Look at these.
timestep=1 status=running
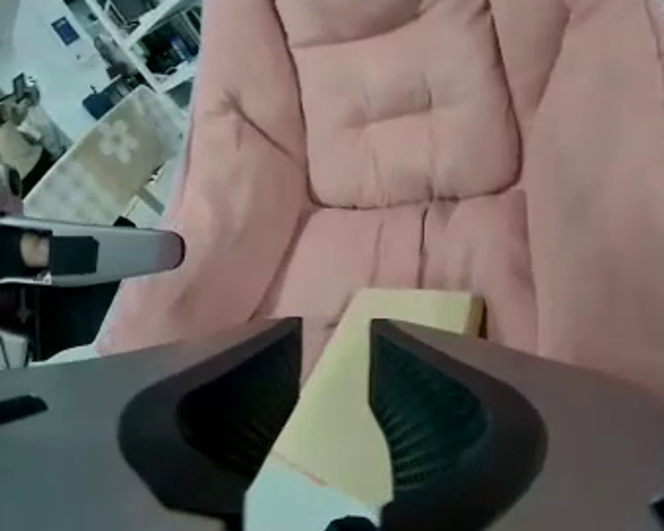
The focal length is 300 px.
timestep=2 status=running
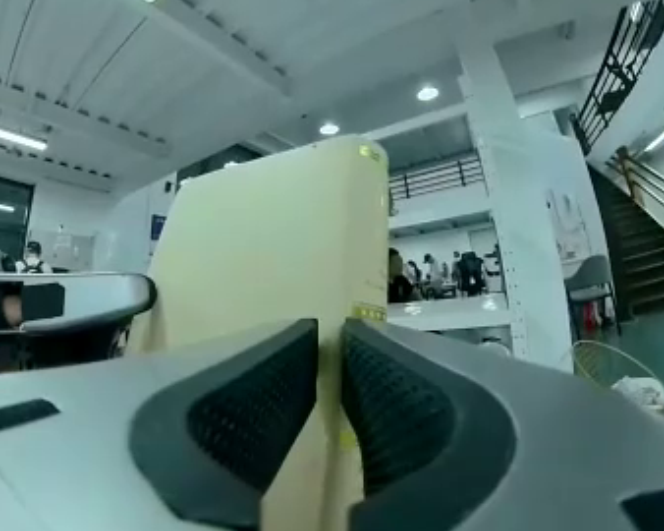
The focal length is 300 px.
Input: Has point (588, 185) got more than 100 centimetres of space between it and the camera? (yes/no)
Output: yes
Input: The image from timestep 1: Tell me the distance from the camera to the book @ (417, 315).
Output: That's 35.0 centimetres.
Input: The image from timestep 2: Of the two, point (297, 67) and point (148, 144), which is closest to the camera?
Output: Point (297, 67), it seems.
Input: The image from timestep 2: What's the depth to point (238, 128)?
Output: It's roughly 261.2 centimetres from the lens.
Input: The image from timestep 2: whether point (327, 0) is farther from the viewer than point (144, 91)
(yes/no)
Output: no
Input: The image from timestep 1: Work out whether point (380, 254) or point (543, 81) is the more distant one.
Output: Probably point (380, 254).
